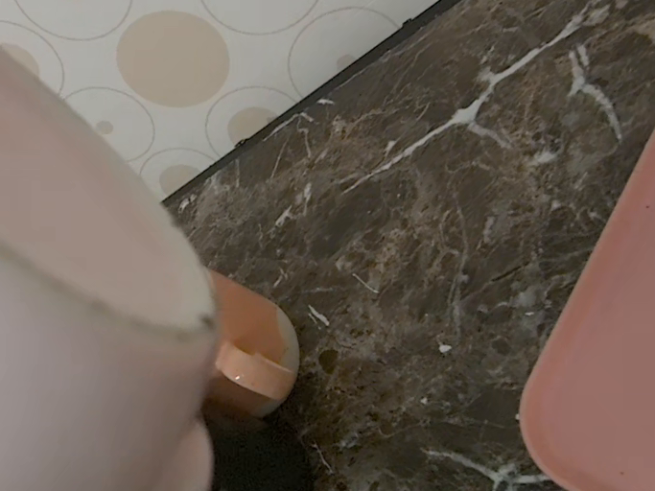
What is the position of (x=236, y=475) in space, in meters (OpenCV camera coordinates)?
(-0.055, 0.127, 0.376)

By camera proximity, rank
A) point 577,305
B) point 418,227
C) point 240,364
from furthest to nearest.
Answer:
point 418,227 → point 240,364 → point 577,305

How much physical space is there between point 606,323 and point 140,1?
15.98 inches

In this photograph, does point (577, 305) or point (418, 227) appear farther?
point (418, 227)

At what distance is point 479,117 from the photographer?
0.458 metres

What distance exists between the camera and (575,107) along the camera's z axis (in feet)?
1.365

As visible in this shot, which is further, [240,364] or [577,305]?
[240,364]

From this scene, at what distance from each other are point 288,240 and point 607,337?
0.246 metres

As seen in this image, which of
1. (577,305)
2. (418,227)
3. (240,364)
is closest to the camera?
(577,305)

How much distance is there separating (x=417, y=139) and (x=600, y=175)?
0.418 feet

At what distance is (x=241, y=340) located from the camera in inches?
16.35

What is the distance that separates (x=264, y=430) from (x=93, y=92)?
362 millimetres

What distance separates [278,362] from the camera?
1.458 ft

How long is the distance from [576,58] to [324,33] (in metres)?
0.217

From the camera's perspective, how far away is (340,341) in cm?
45.8

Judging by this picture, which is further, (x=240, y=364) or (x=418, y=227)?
(x=418, y=227)

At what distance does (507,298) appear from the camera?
1.298 ft

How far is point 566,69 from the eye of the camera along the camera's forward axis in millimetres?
431

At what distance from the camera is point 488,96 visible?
0.459 m

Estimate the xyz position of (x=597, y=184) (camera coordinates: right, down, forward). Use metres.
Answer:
(0.135, -0.030, 0.390)

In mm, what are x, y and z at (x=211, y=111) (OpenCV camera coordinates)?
(-118, -124, 633)

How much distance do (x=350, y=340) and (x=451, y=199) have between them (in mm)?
107

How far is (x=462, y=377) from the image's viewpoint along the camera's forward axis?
0.394 meters
